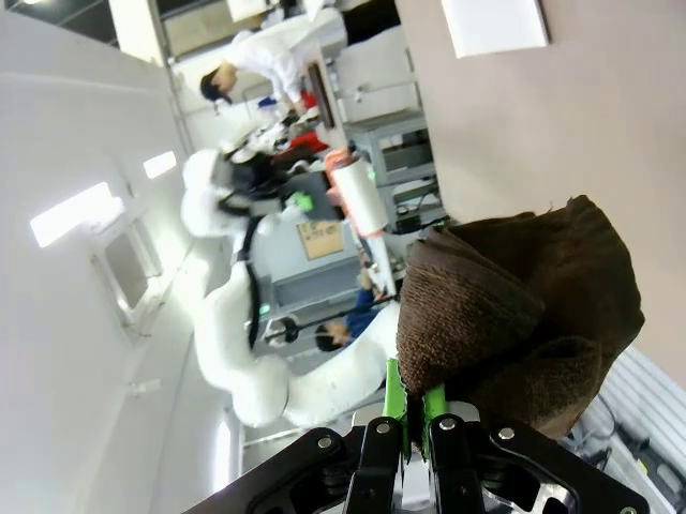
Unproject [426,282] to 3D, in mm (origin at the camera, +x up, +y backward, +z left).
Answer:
(-4, -129, -30)

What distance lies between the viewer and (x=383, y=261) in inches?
92.72

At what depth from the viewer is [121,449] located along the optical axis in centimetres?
187.7

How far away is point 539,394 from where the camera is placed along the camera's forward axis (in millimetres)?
123

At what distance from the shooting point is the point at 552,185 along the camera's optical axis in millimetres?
462

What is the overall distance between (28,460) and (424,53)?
2.02 meters

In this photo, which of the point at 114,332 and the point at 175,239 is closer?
the point at 114,332

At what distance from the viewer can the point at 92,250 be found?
2239 millimetres

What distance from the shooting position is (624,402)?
1.808 feet

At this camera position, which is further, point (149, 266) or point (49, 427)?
point (149, 266)

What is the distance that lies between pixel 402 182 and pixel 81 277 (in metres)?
2.03

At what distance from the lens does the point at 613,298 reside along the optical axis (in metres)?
0.13

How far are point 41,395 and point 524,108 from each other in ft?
6.81

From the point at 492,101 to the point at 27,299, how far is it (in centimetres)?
206.8

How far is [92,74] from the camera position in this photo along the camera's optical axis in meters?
2.62

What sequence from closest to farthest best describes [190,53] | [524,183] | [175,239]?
[524,183] < [175,239] < [190,53]

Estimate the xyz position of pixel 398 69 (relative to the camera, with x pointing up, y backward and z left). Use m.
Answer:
(1.550, -2.742, -0.468)

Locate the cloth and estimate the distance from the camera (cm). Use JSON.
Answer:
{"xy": [515, 310], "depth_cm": 11.8}
